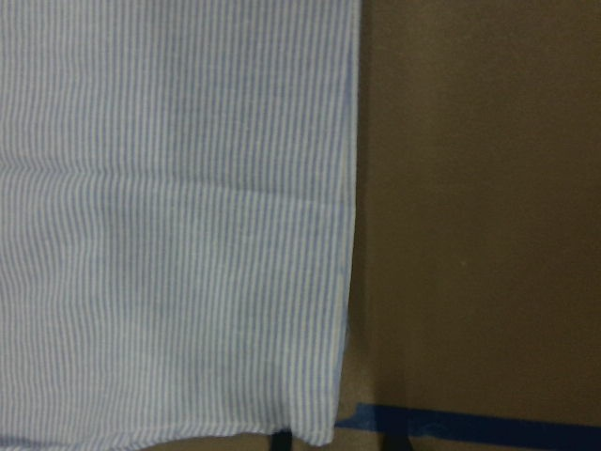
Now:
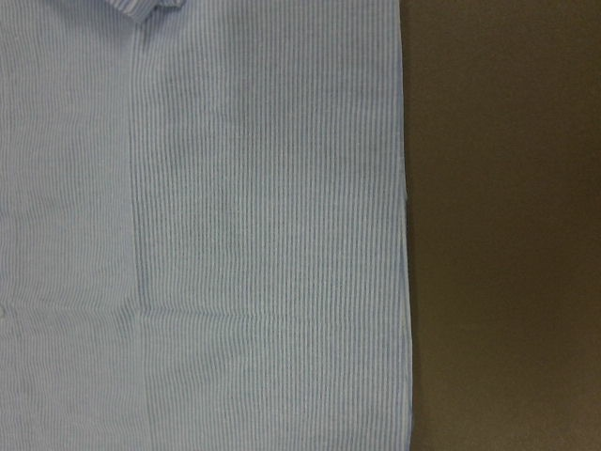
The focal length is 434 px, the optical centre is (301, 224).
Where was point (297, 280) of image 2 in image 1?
[179, 113]
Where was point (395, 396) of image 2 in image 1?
[323, 299]
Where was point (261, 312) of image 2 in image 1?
[120, 166]
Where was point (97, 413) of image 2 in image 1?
out of view
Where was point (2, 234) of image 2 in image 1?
out of view
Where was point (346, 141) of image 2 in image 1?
out of view
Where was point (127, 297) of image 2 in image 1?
out of view
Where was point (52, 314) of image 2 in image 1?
out of view
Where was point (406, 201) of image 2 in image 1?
out of view
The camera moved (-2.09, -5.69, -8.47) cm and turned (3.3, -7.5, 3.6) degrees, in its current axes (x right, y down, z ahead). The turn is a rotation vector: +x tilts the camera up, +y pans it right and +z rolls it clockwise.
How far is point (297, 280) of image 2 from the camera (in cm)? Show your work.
In image 1: (179, 113)
Lens distortion: small
Without the rotation = (179, 113) rotated by (-3.3, 7.5, -3.6) degrees = (234, 148)
Shift in y = 148 - 280 = -132 px
Pixels from centre = 148 - 224 = -76 px
Depth = (focal length × move down - pixels from centre × move ahead) / shift = (434 × (-5.69) - (-76) × (-8.47)) / (-132) = (-2469.46 - 643.72) / (-132) = -3113.18 / (-132) = 23.6 cm
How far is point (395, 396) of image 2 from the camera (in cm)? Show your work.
In image 1: (323, 299)
Lens distortion: small
Without the rotation = (323, 299) rotated by (-3.3, 7.5, -3.6) degrees = (387, 323)
Shift in y = 323 - 396 = -73 px
Pixels from centre = 323 - 224 = 99 px
Depth = (focal length × move down - pixels from centre × move ahead) / shift = (434 × (-5.69) - 99 × (-8.47)) / (-73) = (-2469.46 - (-838.53)) / (-73) = -1630.93 / (-73) = 22.3 cm
